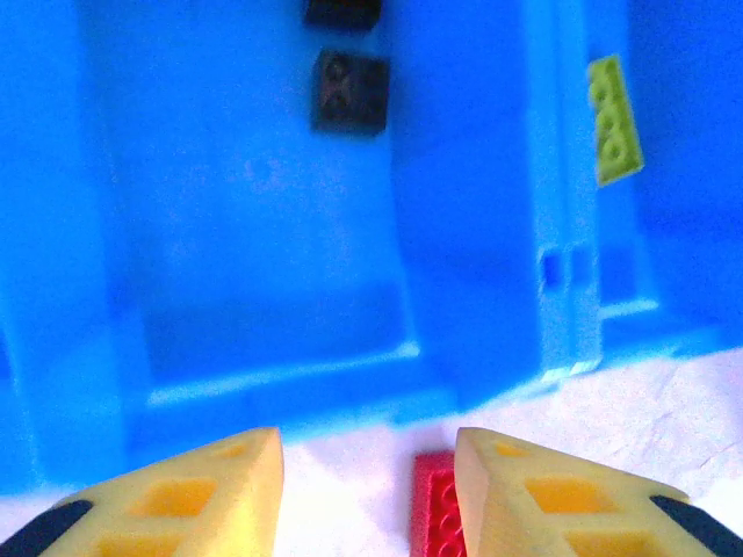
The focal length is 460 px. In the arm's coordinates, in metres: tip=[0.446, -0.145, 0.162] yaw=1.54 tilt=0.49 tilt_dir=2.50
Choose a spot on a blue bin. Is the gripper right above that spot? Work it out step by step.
Blue bin: at (223, 269)
Where the gripper would land: (284, 338)
Error right in the picture ≈ -0.027 m
Error up in the picture ≈ 0.034 m
Picture right, in the arm's axes = (cos(yaw), sin(yaw)) = (cos(1.54), sin(1.54)) = (0.031, 1.000)
Picture up, in the arm's axes = (-sin(yaw), cos(yaw)) = (-1.000, 0.031)
Move = error right · picture right + error up · picture up = -0.027 · (0.031, 1.000) + 0.034 · (-1.000, 0.031) = (-0.035, -0.026) m
Target = tip + move = (0.446, -0.145) + (-0.035, -0.026) = (0.411, -0.171) m
Length of the move = √((-0.035)² + (-0.026)²) = 0.044 m
Lined up (within 0.02 m)? 0.044 ≥ 0.02, so no
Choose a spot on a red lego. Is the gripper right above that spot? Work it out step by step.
Red lego: at (437, 536)
Where the gripper would land: (284, 338)
Error right in the picture ≈ 0.075 m
Error up in the picture ≈ -0.108 m
Picture right, in the arm's axes = (cos(yaw), sin(yaw)) = (cos(1.54), sin(1.54)) = (0.031, 1.000)
Picture up, in the arm's axes = (-sin(yaw), cos(yaw)) = (-1.000, 0.031)
Move = error right · picture right + error up · picture up = 0.075 · (0.031, 1.000) + (-0.108) · (-1.000, 0.031) = (0.110, 0.072) m
Target = tip + move = (0.446, -0.145) + (0.110, 0.072) = (0.556, -0.073) m
Length of the move = √(0.110² + 0.072²) = 0.131 m
Lined up (within 0.02 m)? 0.131 ≥ 0.02, so no
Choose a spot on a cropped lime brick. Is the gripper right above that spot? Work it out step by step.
Cropped lime brick: at (618, 142)
Where the gripper would land: (284, 338)
Error right in the picture ≈ 0.185 m
Error up in the picture ≈ 0.102 m
Picture right, in the arm's axes = (cos(yaw), sin(yaw)) = (cos(1.54), sin(1.54)) = (0.031, 1.000)
Picture up, in the arm's axes = (-sin(yaw), cos(yaw)) = (-1.000, 0.031)
Move = error right · picture right + error up · picture up = 0.185 · (0.031, 1.000) + 0.102 · (-1.000, 0.031) = (-0.096, 0.188) m
Target = tip + move = (0.446, -0.145) + (-0.096, 0.188) = (0.350, 0.043) m
Length of the move = √((-0.096)² + 0.188²) = 0.211 m
Lined up (within 0.02 m)? 0.211 ≥ 0.02, so no
